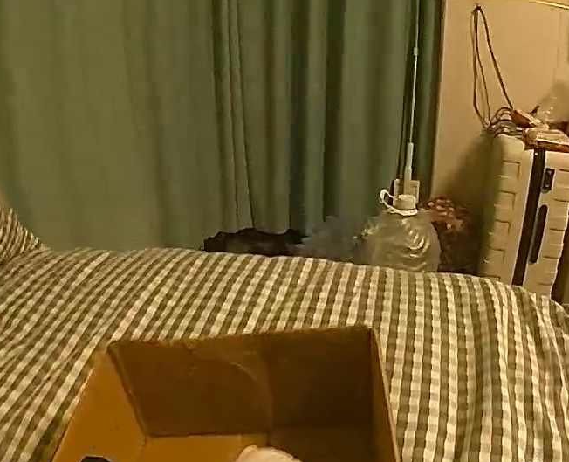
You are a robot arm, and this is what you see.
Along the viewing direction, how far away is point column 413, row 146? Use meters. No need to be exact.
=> 2.3
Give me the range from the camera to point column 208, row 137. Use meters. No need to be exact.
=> 2.3
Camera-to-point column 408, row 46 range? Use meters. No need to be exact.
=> 2.1
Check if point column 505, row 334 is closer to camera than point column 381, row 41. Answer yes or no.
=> Yes
